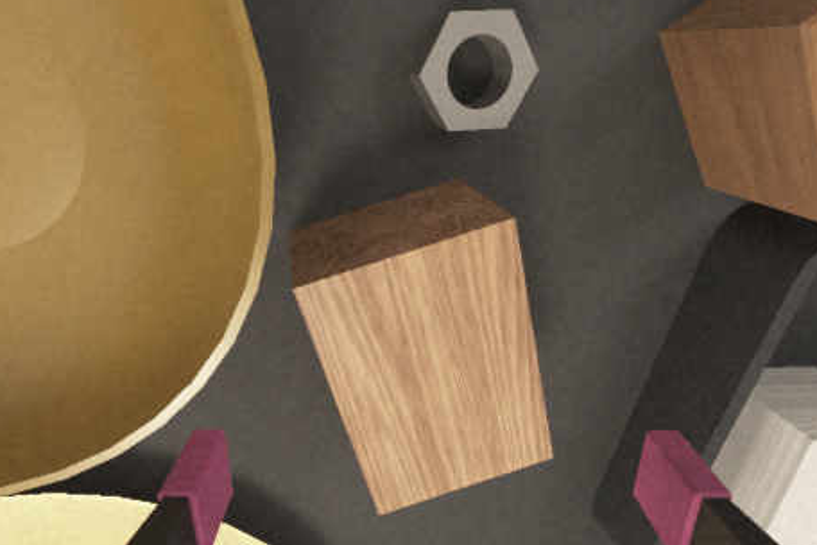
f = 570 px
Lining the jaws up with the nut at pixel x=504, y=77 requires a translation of 2.8 cm right and 6.6 cm up.
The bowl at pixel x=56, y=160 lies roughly 15.0 cm from the fingertips.
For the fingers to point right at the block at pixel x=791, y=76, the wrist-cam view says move up.
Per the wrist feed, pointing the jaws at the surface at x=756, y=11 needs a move up.
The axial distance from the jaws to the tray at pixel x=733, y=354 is 10.4 cm.
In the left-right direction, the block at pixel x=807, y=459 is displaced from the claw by 14.7 cm right.
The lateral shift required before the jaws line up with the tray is 12.1 cm right.
